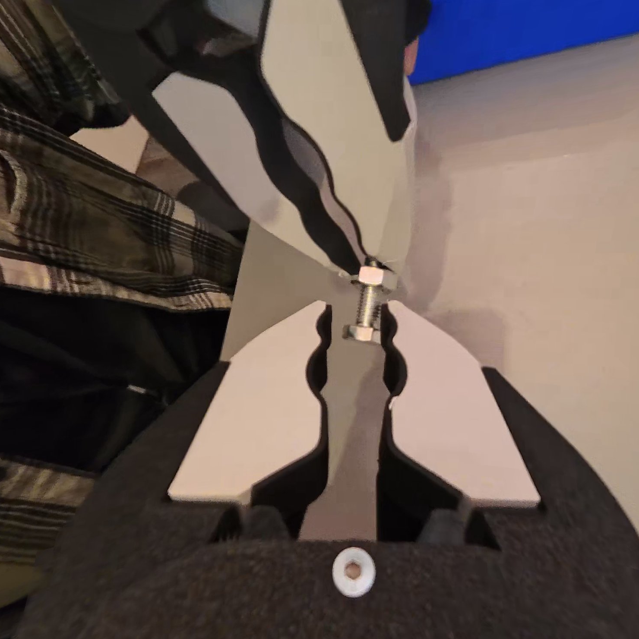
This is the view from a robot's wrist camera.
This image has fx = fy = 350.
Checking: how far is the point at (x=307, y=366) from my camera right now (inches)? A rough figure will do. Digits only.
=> 4
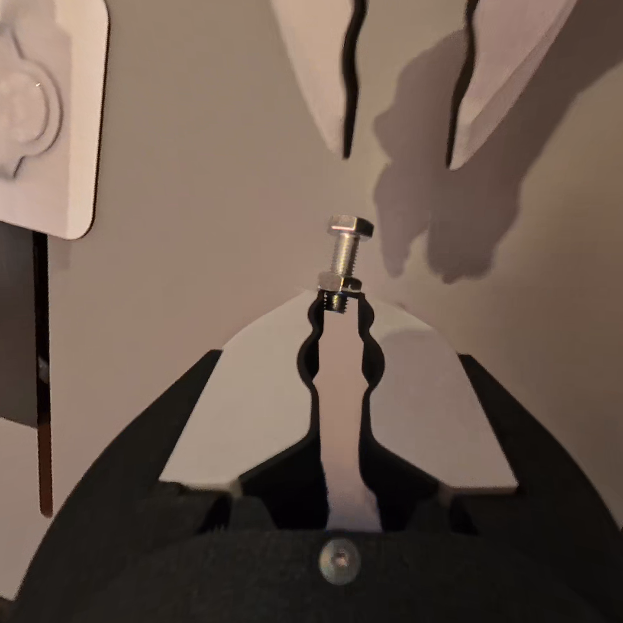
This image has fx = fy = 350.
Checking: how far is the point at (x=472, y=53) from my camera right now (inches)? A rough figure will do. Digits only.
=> 4
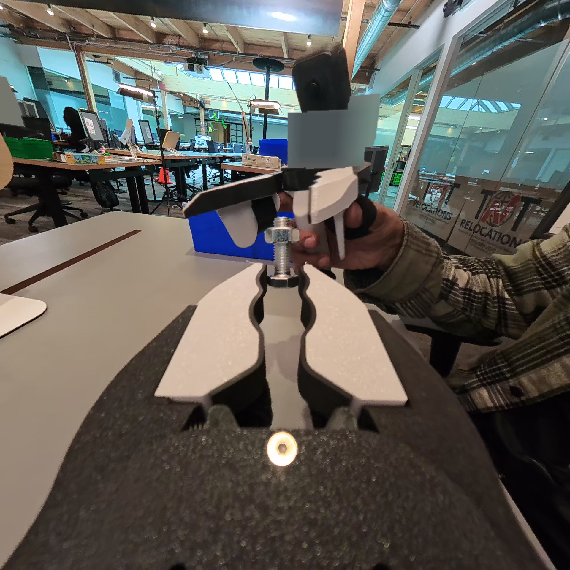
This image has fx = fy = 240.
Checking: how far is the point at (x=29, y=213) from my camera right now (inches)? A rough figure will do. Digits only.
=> 114
